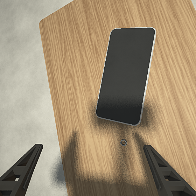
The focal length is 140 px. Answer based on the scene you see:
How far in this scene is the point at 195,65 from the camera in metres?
0.20

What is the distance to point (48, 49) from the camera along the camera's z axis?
12.11 inches

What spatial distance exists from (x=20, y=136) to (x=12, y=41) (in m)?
0.23

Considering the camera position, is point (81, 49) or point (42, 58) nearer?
point (81, 49)

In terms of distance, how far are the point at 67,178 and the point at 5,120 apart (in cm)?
20.4

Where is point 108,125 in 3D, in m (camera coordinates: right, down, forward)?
(0.018, 0.047, 0.240)

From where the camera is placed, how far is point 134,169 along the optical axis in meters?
0.22

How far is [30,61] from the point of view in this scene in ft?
1.07

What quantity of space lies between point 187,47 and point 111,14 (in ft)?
0.47

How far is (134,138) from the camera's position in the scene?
0.22 meters

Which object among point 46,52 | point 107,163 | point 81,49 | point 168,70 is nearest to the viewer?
point 168,70

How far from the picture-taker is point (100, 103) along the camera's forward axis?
0.789 feet

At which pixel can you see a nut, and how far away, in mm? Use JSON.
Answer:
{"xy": [122, 144], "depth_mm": 226}

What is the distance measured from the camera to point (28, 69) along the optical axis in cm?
32.5

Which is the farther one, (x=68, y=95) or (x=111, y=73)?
(x=68, y=95)

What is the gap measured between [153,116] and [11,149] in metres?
0.31

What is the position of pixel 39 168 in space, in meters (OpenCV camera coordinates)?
(-0.118, 0.142, 0.285)

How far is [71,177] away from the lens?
0.841 feet

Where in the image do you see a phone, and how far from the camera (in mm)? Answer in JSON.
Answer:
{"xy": [126, 75], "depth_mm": 229}
